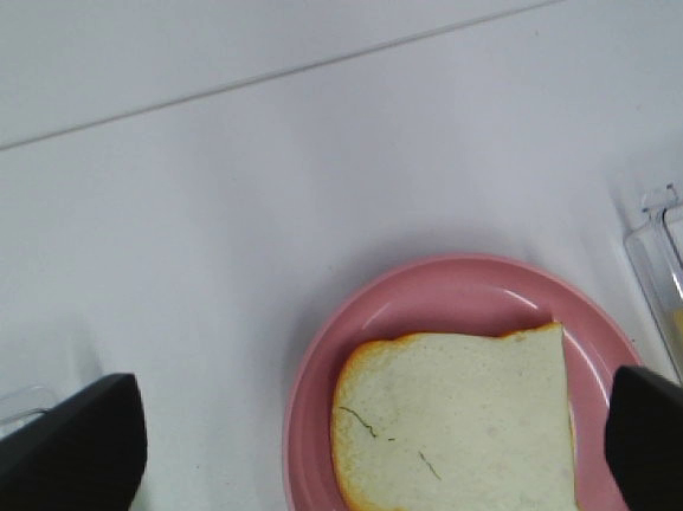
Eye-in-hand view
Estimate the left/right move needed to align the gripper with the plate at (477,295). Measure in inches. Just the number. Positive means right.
2.4
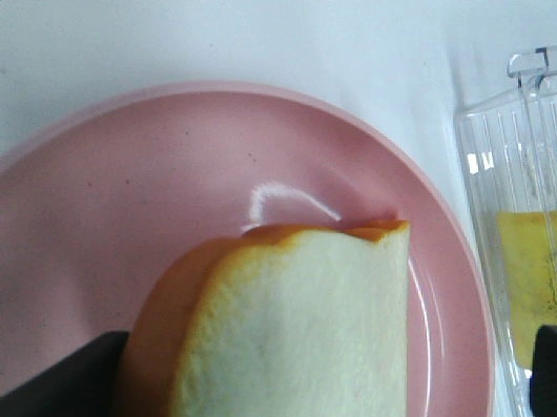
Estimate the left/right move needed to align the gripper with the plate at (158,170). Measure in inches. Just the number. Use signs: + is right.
-2.2
